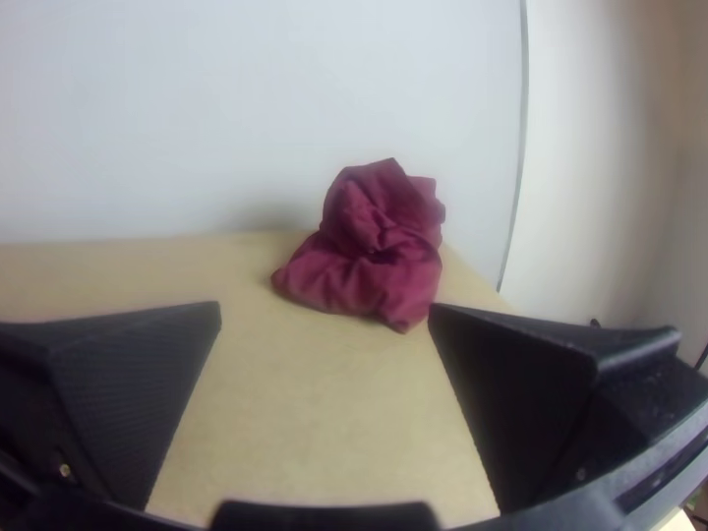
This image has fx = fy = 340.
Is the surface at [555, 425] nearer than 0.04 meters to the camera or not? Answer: No.
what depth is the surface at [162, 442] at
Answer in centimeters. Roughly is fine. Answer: I'd say 7 centimeters.
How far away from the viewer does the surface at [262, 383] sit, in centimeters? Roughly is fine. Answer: Somewhere near 26 centimeters.
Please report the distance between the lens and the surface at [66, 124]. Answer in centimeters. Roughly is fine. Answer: Depth: 46 centimeters.
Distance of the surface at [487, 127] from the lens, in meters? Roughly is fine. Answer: I'd say 0.66 meters.
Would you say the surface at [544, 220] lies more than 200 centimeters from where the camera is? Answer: No.
